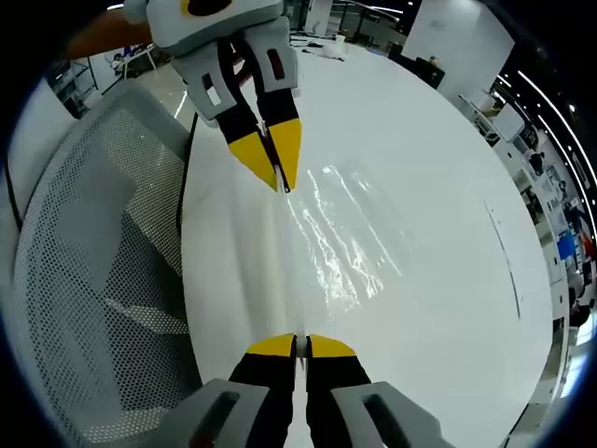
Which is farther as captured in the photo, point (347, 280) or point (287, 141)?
point (347, 280)

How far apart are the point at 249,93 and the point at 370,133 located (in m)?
0.262

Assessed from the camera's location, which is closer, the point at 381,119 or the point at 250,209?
the point at 250,209

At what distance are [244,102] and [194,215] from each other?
0.143 metres

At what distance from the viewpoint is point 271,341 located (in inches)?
3.61

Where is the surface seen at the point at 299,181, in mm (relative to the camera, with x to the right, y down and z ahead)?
(1, -72, 237)

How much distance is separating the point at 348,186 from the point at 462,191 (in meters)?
0.282

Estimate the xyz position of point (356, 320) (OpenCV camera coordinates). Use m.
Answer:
(0.057, 0.081, 0.179)

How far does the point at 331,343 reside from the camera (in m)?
0.093

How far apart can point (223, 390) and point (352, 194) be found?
0.785ft

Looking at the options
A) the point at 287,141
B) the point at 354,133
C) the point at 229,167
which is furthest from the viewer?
the point at 354,133

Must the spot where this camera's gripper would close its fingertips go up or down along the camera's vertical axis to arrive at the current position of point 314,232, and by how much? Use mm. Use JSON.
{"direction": "up", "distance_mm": 62}

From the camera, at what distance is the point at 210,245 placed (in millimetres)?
190

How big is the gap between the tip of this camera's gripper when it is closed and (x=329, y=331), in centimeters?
5.8

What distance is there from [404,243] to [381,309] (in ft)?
0.298

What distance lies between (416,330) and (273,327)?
16.0cm

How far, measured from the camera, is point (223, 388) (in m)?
0.047

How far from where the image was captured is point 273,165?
0.124 meters

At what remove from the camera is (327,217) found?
22.2 cm

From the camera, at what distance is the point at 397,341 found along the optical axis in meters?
0.173

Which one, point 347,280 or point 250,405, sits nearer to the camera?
point 250,405

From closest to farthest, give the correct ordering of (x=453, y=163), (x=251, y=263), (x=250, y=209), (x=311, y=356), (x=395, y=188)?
(x=311, y=356), (x=251, y=263), (x=250, y=209), (x=395, y=188), (x=453, y=163)

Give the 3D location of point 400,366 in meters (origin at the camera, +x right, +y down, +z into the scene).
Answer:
(0.111, 0.139, 0.162)

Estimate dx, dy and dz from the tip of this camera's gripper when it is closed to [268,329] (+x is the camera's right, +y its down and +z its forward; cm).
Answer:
(-4.0, 2.8, 3.9)

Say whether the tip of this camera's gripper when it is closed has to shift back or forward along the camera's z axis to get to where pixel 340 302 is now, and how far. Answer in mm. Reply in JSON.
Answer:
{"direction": "forward", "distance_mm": 57}

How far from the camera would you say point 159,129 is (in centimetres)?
21.1

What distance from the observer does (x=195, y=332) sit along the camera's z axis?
6.06 inches
